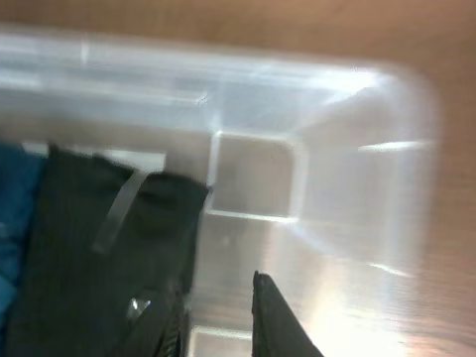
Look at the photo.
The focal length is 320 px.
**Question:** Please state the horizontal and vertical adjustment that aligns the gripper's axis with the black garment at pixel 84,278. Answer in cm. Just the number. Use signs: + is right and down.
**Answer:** [-8.1, 8.0]

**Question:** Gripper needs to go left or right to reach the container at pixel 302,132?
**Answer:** right

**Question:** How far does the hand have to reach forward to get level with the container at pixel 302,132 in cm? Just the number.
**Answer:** 19.2

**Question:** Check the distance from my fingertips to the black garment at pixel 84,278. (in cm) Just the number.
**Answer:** 14.9

